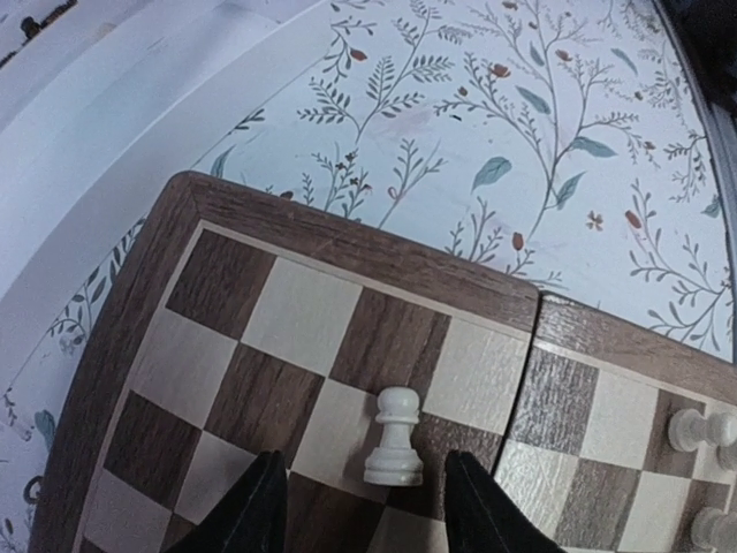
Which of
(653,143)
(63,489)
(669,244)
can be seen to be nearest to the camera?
(63,489)

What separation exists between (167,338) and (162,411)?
2.4cm

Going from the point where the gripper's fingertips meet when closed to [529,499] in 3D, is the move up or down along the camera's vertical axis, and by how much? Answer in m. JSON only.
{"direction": "down", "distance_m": 0.019}

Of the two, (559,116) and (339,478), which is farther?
(559,116)

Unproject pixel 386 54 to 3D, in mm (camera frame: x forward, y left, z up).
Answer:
(194, -12, 119)

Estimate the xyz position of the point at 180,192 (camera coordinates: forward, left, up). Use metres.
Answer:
(0.135, 0.070, 0.029)

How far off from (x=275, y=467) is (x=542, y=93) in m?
0.216

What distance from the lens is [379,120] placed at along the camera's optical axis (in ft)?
0.582

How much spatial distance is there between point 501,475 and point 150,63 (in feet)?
0.882

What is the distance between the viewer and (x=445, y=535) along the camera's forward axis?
0.321ft

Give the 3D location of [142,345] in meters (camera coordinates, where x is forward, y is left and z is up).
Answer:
(0.116, 0.075, -0.025)

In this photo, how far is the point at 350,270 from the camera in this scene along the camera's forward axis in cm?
12.5

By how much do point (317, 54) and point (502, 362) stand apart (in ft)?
0.569

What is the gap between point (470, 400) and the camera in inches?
4.40

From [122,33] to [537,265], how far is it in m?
0.253

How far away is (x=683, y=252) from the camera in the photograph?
0.521 ft

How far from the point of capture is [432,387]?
0.113 metres

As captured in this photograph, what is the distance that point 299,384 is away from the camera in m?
0.113

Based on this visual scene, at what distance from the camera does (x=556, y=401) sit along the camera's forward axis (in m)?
0.111

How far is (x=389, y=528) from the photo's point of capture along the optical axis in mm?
99

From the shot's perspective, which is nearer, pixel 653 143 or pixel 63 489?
pixel 63 489

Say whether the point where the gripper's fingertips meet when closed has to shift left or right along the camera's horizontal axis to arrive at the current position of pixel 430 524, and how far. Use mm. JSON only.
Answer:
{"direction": "right", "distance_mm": 19}

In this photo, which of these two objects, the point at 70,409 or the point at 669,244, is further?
the point at 669,244

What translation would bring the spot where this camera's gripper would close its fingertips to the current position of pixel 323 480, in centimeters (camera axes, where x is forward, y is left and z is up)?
(1.0, 1.3, -1.0)

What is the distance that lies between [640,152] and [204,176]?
224 millimetres

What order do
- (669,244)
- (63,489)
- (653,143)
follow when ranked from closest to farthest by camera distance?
1. (63,489)
2. (669,244)
3. (653,143)

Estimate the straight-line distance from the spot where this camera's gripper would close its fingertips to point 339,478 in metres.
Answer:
0.016
